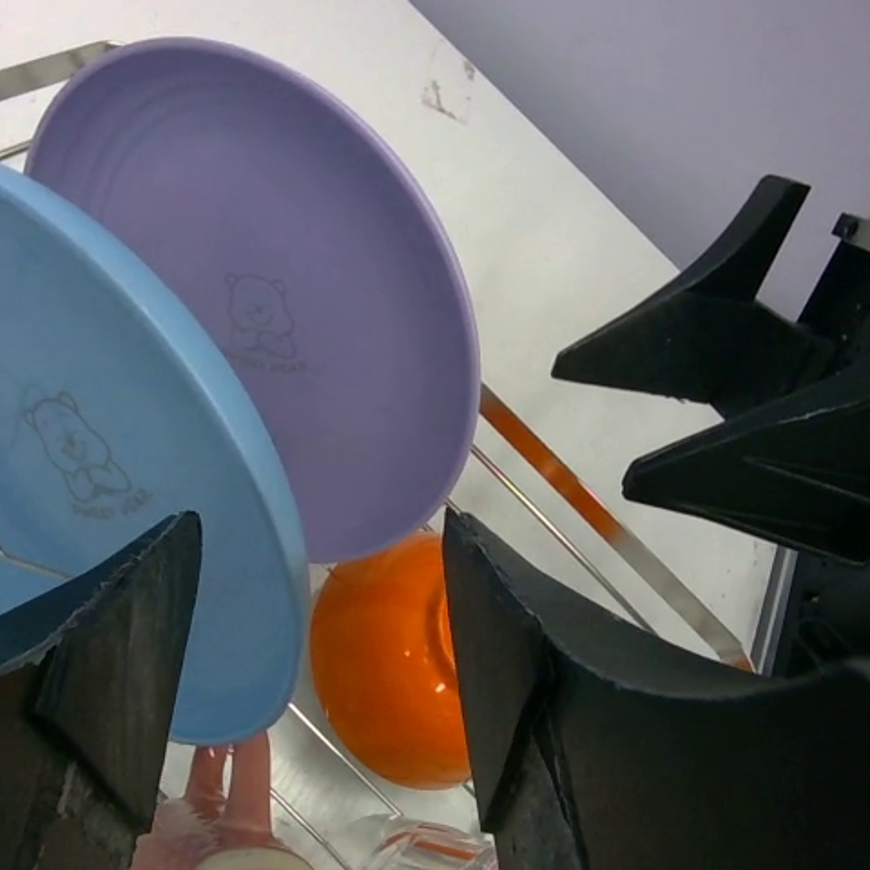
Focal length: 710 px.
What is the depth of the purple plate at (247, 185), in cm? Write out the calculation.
Physical span ~ 17.5 cm
Opposite edges: (126, 47), (451, 490)
Span in pixels = sqrt((451 - 126)**2 + (490 - 47)**2) = 549 px
Distance from the camera = focal length * physical span / span in pixels = 710 * 17.5 / 549 = 22.6 cm
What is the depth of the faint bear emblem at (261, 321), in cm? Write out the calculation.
Physical span ~ 3.0 cm
Opposite edges: (256, 276), (265, 352)
Span in pixels = sqrt((265 - 256)**2 + (352 - 276)**2) = 77 px
Distance from the camera = focal length * physical span / span in pixels = 710 * 3.0 / 77 = 27.7 cm
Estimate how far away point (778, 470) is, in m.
0.224
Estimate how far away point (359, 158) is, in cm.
20.2
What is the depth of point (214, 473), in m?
0.172
